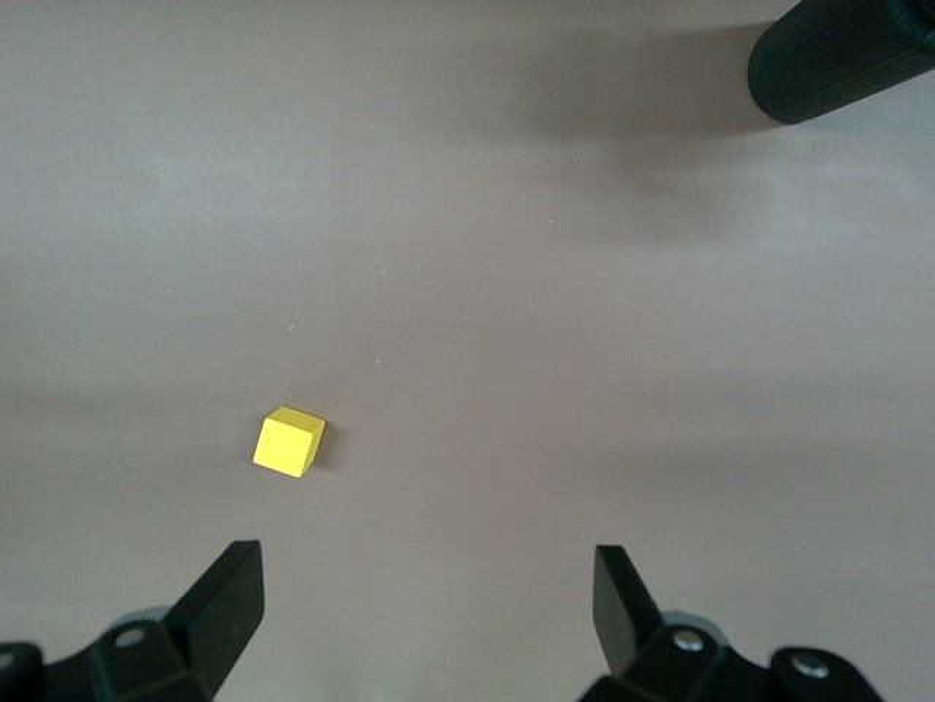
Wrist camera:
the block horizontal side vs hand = left
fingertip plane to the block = 38.5 centimetres
